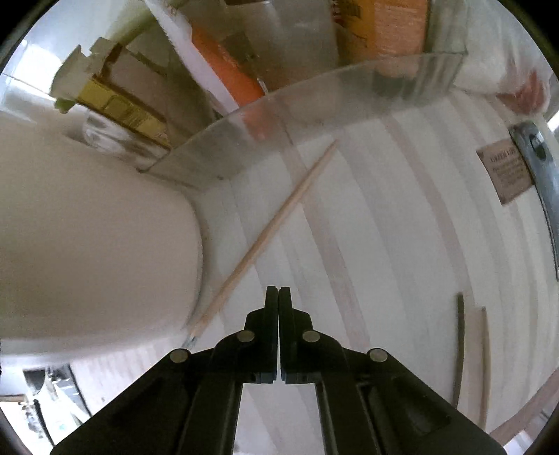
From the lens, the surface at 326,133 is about 15.4cm away.
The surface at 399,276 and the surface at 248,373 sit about 11.3cm from each other.
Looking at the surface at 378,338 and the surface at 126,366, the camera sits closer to the surface at 378,338.
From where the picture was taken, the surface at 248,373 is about 6.1cm away.
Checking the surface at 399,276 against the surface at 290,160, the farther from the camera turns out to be the surface at 290,160.
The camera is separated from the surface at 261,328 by 8.5cm.
